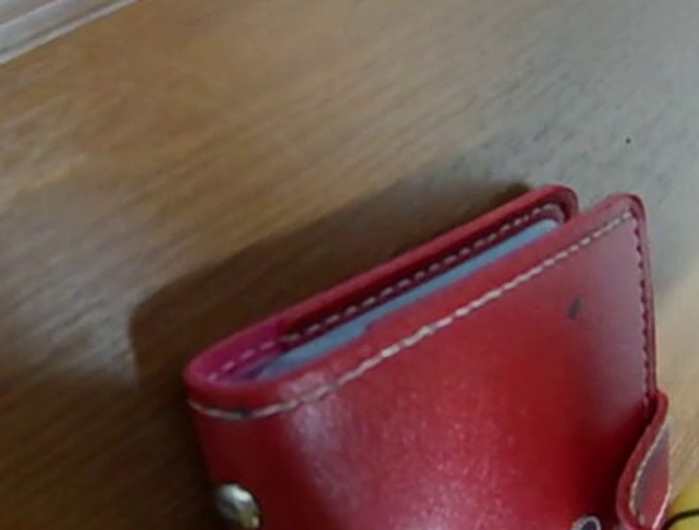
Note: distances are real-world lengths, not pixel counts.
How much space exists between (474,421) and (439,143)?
0.039 meters

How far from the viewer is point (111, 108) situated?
77 mm

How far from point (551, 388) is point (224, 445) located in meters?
0.048

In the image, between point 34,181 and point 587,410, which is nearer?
point 34,181

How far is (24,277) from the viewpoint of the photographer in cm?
7.4

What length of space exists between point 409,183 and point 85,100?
1.81 inches

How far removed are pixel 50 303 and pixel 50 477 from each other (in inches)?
0.77

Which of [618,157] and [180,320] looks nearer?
[180,320]

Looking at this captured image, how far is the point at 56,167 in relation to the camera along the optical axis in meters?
0.075

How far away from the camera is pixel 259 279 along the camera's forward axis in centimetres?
9.1

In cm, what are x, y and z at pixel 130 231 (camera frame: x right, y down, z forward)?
(-2.3, -0.3, 8.1)

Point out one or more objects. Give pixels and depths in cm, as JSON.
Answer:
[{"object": "card holder", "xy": [452, 399], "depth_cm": 9.4}]

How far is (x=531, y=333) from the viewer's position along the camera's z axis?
103mm

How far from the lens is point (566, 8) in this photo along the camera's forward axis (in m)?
0.125

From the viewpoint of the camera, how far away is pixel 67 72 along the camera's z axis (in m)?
0.074

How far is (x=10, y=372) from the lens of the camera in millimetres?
74

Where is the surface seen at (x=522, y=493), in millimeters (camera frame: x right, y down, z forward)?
(25, 33, 105)

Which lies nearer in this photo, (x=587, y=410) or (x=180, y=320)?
(x=180, y=320)
